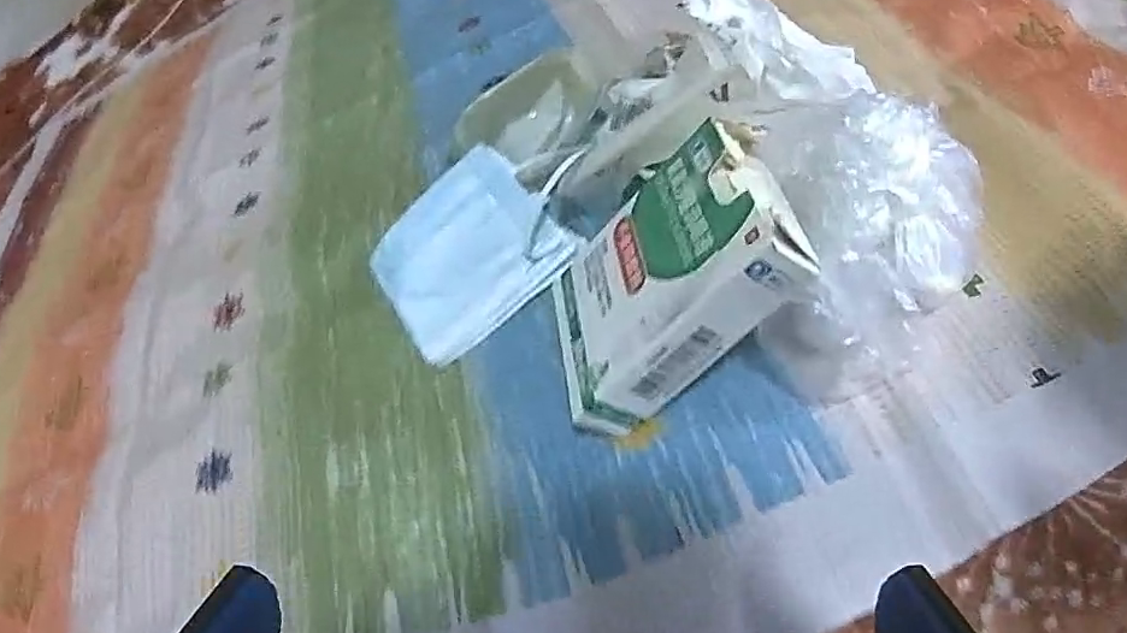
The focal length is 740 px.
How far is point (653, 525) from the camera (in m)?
0.244
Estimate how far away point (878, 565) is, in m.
0.212
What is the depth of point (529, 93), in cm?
36.5
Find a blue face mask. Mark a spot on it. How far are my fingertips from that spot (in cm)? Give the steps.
Where the fingertips would meet: at (574, 565), depth ≈ 13.1 cm
Blue face mask: at (475, 248), depth ≈ 32.1 cm
Ahead = object depth − fingertip depth = 32.1 − 13.1 = 19.0 cm
Right of the fingertips ≈ -4.4 cm
Down from the fingertips ≈ -9.0 cm
Distance = √(ahead² + right² + down²) = √(19.0² + (-4.4)² + (-9.0)²) = 21.5 cm
